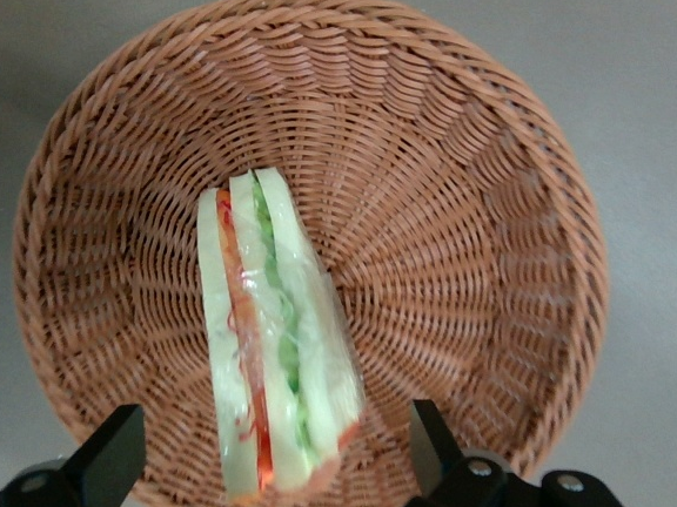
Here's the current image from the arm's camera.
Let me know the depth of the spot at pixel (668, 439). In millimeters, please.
It's about 285 mm away.

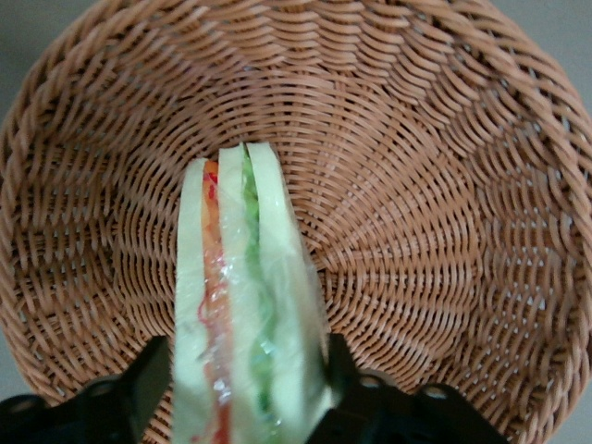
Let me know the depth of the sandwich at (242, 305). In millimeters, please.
It's about 143 mm away.

